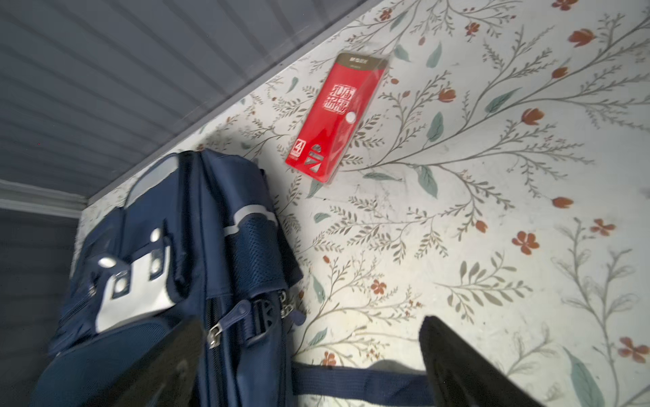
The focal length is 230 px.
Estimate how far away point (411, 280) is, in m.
0.221
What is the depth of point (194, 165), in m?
0.278
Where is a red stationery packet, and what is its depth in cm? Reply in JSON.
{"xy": [353, 79], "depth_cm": 29.7}
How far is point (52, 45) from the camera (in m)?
0.325
